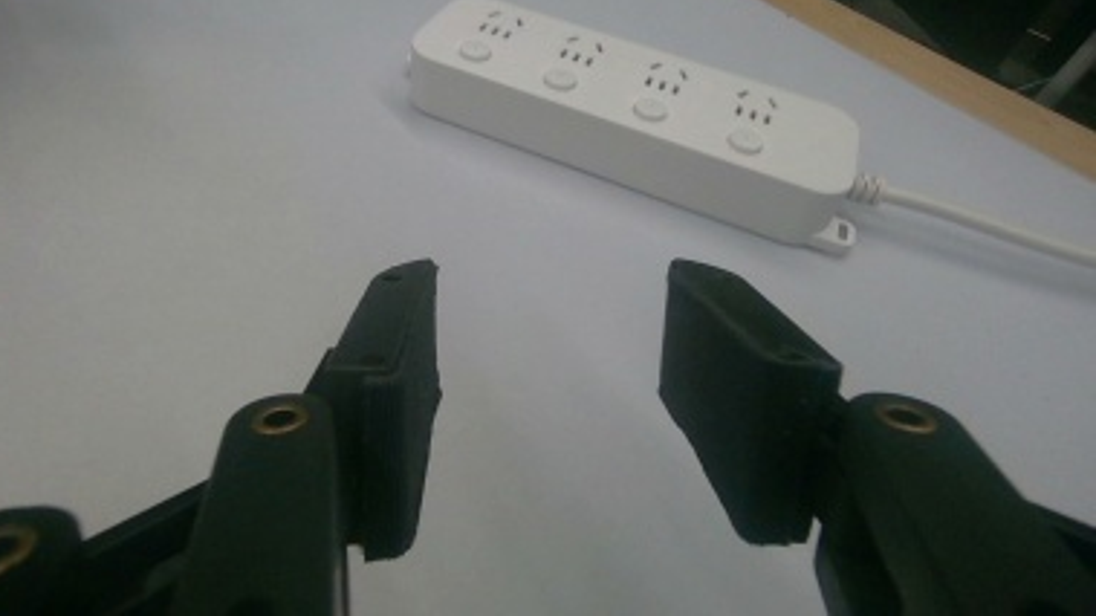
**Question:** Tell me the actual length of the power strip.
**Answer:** 0.194 m

